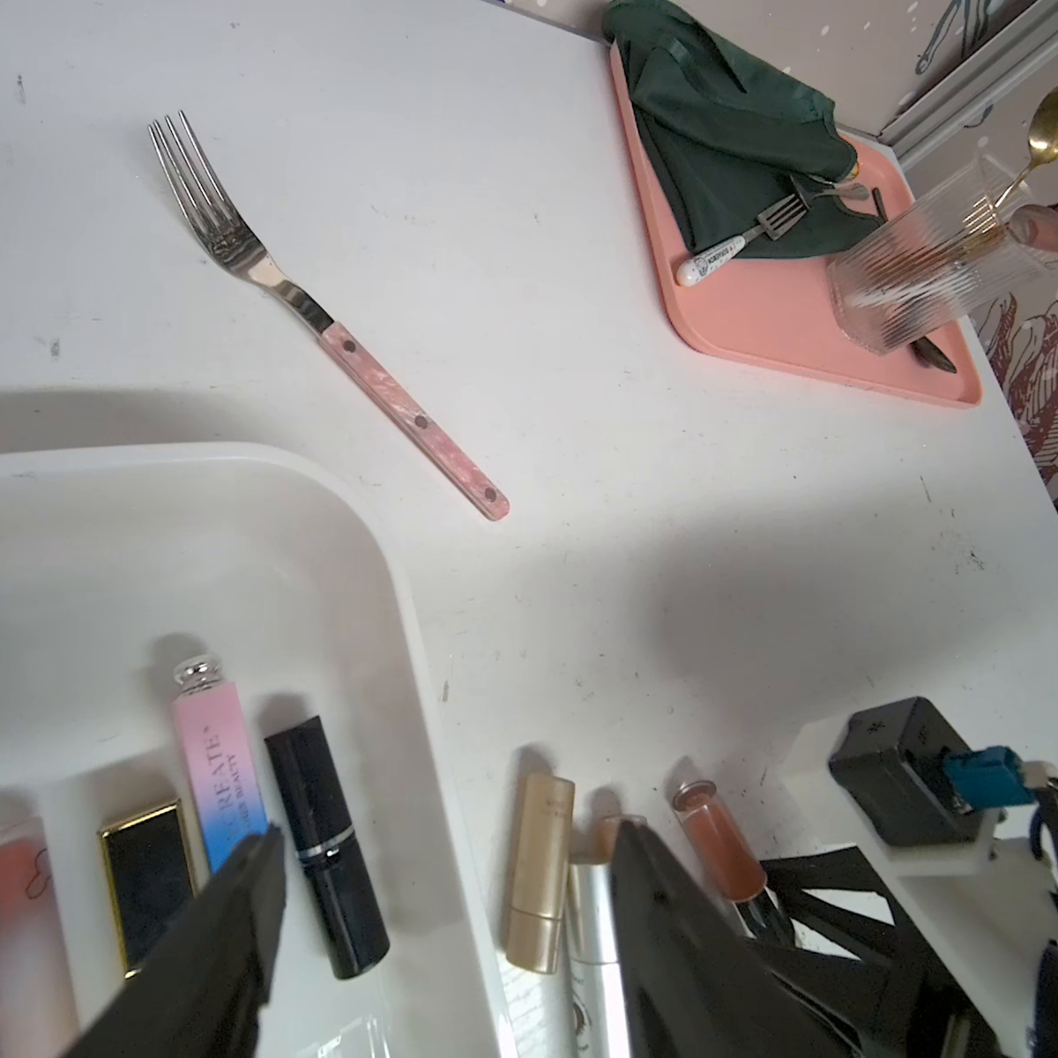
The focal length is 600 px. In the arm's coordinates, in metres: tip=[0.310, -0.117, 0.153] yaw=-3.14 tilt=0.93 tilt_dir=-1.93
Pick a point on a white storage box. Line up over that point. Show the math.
White storage box: at (385, 577)
Going straight down, the gripper lands at: (292, 812)
Offset right in the image ≈ 0.014 m
Offset up in the image ≈ 0.066 m
Image right, in the arm's axes = (cos(yaw), sin(yaw)) = (cos(-3.14), sin(-3.14)) = (-1.000, -0.002)
Image up, in the arm's axes = (-sin(yaw), cos(yaw)) = (0.002, -1.000)
Move = offset right × image right + offset up × image up = 0.014 × (-1.000, -0.002) + 0.066 × (0.002, -1.000) = (-0.014, -0.066) m
Goal = tip + move = (0.310, -0.117) + (-0.014, -0.066) = (0.296, -0.183) m
Distance to move = √((-0.014)² + (-0.066)²) = 0.067 m
Already lined up (within 0.02 m)? 0.067 ≥ 0.02, so no
